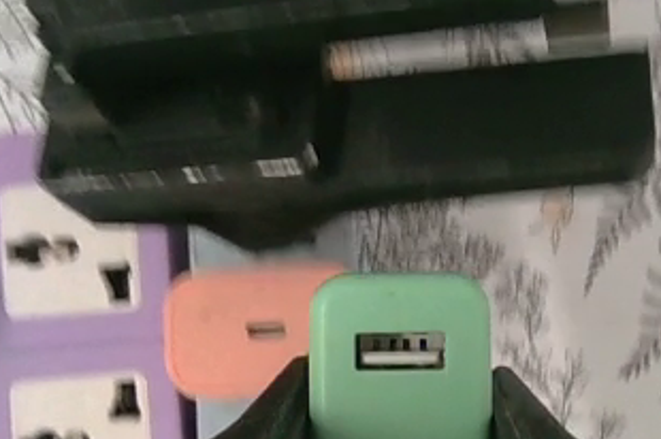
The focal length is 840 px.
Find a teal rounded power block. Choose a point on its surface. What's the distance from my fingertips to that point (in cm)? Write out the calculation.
Where the fingertips would meet: at (406, 383), depth ≈ 14.9 cm
Teal rounded power block: at (399, 348), depth ≈ 11.5 cm
Forward = object depth − fingertip depth = 11.5 − 14.9 = -3.4 cm
Right of the fingertips ≈ 0.0 cm
Down from the fingertips ≈ -0.9 cm
Distance = √(forward² + right² + down²) = √((-3.4)² + 0.0² + (-0.9)²) = 3.5 cm
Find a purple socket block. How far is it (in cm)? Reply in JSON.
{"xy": [43, 397], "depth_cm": 21.1}
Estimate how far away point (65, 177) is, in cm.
13.8
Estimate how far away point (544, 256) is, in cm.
26.1
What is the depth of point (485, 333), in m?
0.116
